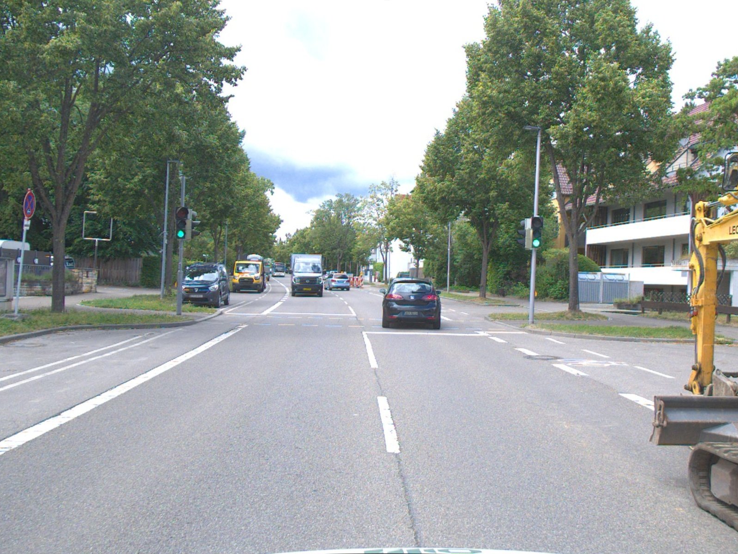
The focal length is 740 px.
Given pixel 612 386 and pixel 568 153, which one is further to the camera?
pixel 568 153

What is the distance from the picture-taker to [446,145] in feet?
140

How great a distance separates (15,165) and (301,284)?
26807 mm

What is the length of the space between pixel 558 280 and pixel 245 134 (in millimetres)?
18939

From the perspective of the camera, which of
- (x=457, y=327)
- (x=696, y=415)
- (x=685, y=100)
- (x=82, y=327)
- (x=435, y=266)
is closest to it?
(x=696, y=415)

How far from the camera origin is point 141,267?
5110 centimetres

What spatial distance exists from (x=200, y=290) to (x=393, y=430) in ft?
78.7

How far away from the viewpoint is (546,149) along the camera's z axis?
27628 mm

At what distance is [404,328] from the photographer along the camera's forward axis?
21.5 meters

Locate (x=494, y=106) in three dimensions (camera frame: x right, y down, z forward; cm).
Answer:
(433, -562, 2570)

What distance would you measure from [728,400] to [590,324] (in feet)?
61.4

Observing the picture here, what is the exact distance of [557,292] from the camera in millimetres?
41432

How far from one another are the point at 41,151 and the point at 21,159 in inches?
23.3

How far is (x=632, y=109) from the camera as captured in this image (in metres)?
24.8

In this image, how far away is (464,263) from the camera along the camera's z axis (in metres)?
66.9

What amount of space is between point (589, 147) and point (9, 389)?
20.4m

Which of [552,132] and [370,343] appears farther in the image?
[552,132]

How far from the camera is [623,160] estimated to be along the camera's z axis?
2709cm

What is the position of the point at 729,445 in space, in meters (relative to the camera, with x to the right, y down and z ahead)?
(2.42, 1.08, 4.96)

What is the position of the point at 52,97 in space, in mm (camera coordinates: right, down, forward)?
(-7450, -4042, 17688)

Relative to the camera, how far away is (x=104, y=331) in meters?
18.3

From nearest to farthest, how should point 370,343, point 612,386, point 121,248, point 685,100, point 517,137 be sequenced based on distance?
point 612,386 → point 370,343 → point 685,100 → point 517,137 → point 121,248

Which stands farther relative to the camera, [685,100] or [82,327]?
[685,100]
